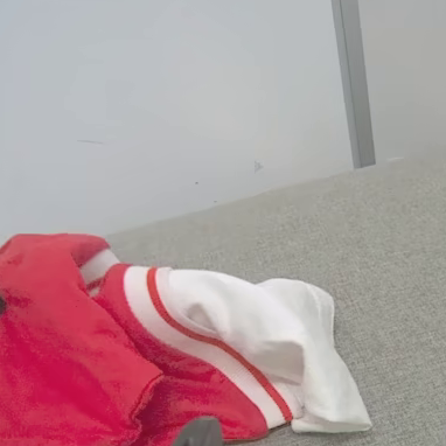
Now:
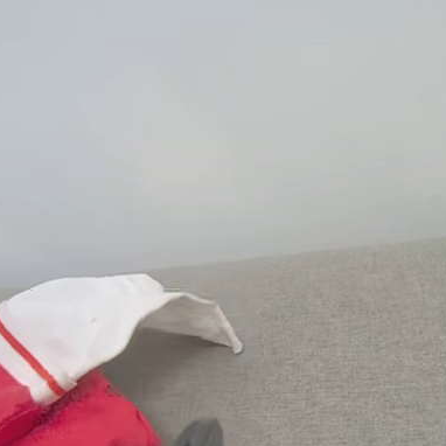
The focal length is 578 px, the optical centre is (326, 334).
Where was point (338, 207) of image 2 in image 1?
[107, 204]
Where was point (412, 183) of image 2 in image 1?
[175, 171]
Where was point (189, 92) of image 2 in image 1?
out of view
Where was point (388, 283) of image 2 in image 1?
[133, 252]
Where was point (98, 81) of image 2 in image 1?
out of view
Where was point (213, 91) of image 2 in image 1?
out of view
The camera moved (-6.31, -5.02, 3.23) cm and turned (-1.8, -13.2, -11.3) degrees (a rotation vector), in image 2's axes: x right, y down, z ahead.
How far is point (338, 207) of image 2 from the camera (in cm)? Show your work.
Match in image 1: (107, 204)
Lens distortion: small
Without the rotation = (107, 204) rotated by (1.8, 13.2, 11.3) degrees = (277, 166)
Disparity in x = 277 - 338 = -61 px
Pixels from centre = 277 - 326 = -49 px
Depth = (focal length * move right - pixels from centre * move ahead) / disparity = (578 * (-6.31) - (-49) * 3.23) / (-61) = (-3647.18 - (-158.27)) / (-61) = -3488.91 / (-61) = 57.2 cm
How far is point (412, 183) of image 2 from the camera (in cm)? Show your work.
Match in image 1: (175, 171)
Lens distortion: small
Without the rotation = (175, 171) rotated by (1.8, 13.2, 11.3) degrees = (346, 143)
Disparity in x = 346 - 412 = -66 px
Pixels from centre = 346 - 326 = 20 px
Depth = (focal length * move right - pixels from centre * move ahead) / disparity = (578 * (-6.31) - 20 * 3.23) / (-66) = (-3647.18 - 64.6) / (-66) = -3711.78 / (-66) = 56.2 cm
